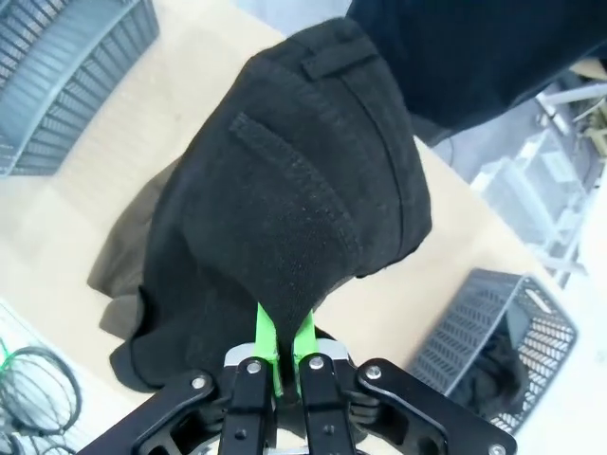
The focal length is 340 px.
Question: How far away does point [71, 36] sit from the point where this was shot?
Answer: 38.9cm.

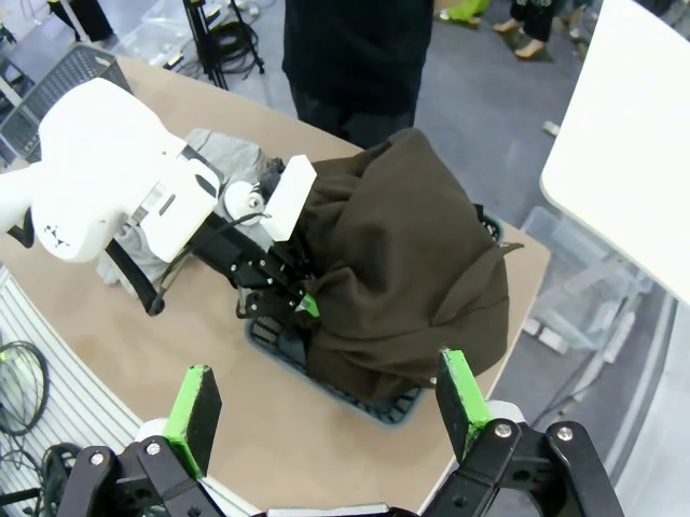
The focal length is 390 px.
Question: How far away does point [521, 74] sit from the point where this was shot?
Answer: 188.7cm.

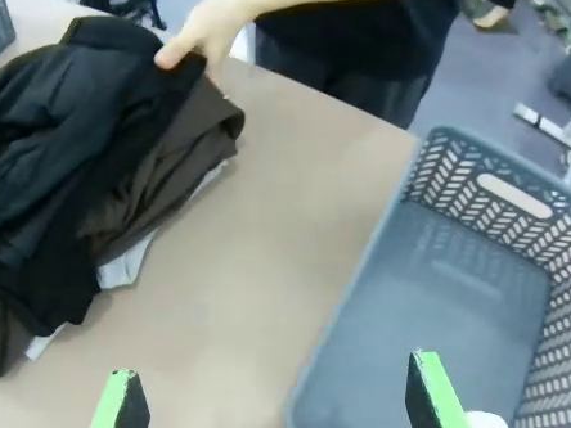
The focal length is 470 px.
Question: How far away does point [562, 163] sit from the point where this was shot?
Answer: 170.3cm.

